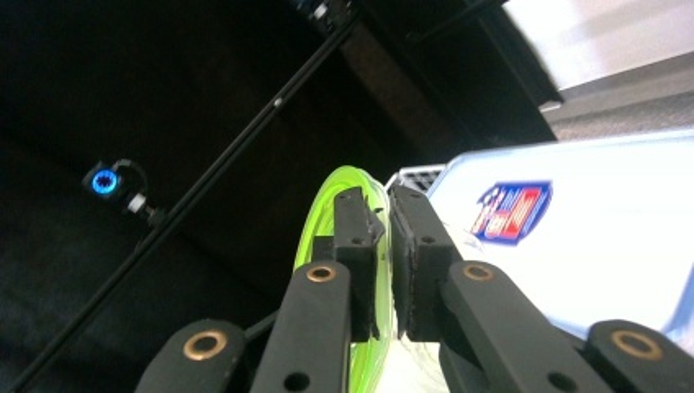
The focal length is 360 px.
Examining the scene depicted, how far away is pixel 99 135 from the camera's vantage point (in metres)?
1.02

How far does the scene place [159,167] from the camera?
1088 mm

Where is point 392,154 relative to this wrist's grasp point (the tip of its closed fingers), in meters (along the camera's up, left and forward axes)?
(0.186, -0.185, 1.373)

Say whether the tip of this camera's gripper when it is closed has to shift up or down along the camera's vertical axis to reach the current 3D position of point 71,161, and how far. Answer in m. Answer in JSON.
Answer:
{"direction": "up", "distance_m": 0.110}

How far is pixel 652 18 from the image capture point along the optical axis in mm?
1278

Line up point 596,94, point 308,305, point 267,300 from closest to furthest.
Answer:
1. point 308,305
2. point 267,300
3. point 596,94

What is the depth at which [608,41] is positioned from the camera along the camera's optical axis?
141.7cm

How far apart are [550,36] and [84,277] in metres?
1.94

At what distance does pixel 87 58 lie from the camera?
995 millimetres

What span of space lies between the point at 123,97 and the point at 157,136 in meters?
0.14

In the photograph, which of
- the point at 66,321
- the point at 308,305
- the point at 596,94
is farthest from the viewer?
the point at 596,94

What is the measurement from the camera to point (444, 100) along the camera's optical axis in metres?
1.43

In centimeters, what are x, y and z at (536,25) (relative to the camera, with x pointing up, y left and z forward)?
(73.6, -81.5, 150.8)

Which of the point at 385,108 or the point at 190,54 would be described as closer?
the point at 190,54

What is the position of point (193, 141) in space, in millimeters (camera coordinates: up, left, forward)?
(177, 482, 1126)

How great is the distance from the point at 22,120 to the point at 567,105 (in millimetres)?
2063

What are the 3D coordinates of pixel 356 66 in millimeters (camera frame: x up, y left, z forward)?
(497, -40, 1345)

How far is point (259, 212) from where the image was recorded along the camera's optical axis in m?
1.23

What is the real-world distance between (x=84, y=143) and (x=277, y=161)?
560 mm

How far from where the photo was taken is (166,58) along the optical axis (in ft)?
3.54

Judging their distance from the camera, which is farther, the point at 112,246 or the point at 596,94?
the point at 596,94

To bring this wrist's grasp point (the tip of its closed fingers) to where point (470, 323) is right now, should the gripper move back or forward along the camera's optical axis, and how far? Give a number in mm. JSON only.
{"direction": "back", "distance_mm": 51}

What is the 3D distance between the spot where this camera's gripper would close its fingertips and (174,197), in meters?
1.13

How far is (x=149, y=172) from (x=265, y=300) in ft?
1.89

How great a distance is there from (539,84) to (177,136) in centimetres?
153.1

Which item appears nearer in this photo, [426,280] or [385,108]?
[426,280]

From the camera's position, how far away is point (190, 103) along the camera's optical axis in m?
1.12
